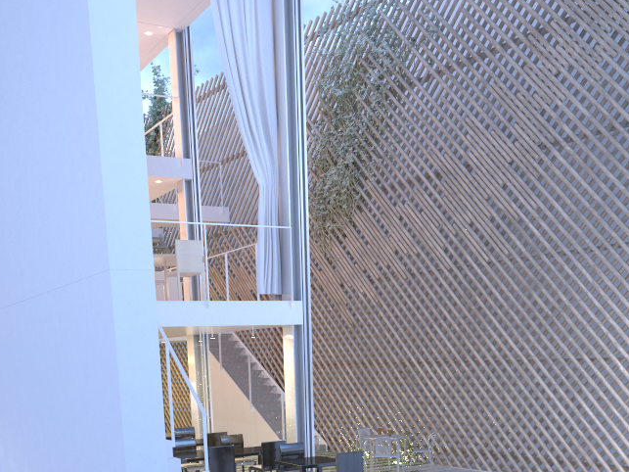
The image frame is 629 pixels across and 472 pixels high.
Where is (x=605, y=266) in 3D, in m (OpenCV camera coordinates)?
(2.50, 0.28, 7.45)

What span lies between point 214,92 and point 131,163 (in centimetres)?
715

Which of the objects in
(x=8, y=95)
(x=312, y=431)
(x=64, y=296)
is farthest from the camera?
(x=312, y=431)

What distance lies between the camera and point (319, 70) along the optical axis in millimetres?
9027

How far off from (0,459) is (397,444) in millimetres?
3144

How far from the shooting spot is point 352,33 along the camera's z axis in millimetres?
8494

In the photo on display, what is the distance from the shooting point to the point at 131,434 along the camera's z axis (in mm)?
3382

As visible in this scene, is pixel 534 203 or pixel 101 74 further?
pixel 534 203

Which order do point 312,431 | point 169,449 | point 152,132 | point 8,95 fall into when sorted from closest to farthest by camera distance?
point 169,449
point 8,95
point 312,431
point 152,132

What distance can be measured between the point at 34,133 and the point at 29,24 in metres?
0.45

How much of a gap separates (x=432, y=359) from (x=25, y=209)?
3933mm

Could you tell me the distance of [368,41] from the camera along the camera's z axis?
8.36 m

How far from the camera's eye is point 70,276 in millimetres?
3963

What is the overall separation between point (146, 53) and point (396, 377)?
147 inches

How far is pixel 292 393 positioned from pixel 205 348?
1896 millimetres

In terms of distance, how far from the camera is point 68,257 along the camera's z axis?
3977 millimetres

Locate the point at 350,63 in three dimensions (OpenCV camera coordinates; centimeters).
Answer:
(32, -144, 844)

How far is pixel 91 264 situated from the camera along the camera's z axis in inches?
145

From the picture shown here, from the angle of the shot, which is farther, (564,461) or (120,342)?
(564,461)

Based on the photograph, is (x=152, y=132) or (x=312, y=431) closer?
(x=312, y=431)

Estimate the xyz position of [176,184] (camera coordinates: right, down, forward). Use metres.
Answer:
(-1.26, -0.43, 8.01)

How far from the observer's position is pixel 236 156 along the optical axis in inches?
401

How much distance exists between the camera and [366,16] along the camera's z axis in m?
8.52
